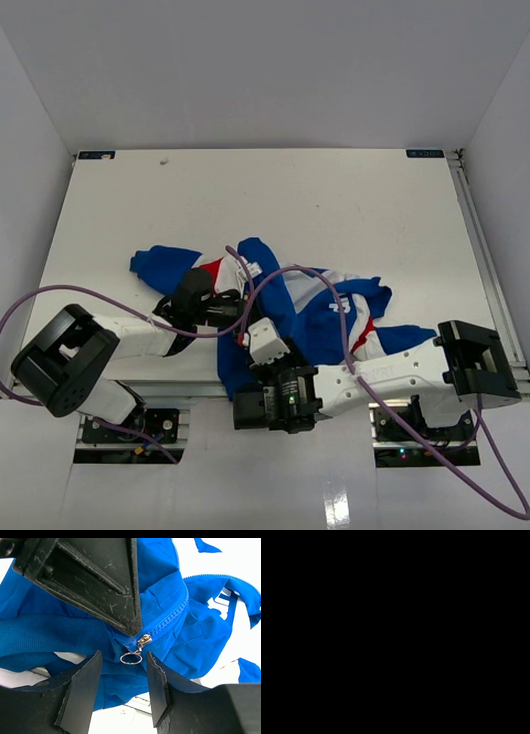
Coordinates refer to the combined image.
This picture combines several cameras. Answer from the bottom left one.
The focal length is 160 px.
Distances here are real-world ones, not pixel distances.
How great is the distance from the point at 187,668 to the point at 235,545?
0.991ft

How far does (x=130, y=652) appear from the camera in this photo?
141 mm

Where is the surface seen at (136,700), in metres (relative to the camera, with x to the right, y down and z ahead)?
(0.009, 0.099, 0.254)

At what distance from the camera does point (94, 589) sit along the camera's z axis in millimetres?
101

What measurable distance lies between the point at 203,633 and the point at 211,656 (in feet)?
0.114

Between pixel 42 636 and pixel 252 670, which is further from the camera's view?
pixel 252 670

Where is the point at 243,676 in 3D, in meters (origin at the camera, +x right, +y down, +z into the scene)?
(0.194, 0.065, 0.271)

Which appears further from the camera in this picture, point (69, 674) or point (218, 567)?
point (218, 567)

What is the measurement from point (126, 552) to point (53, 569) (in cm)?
4.3

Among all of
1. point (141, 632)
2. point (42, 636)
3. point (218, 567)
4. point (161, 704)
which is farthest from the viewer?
point (218, 567)

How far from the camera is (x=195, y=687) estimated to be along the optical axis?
2.78 inches

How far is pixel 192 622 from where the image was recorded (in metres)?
0.216

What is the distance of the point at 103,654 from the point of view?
180mm

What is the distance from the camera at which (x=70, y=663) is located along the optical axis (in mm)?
219

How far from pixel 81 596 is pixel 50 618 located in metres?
0.093

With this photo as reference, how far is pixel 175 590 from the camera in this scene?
0.130m

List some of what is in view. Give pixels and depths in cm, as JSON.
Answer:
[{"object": "slider", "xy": [143, 639], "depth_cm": 13.5}]

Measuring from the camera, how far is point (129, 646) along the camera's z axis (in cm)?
13.4
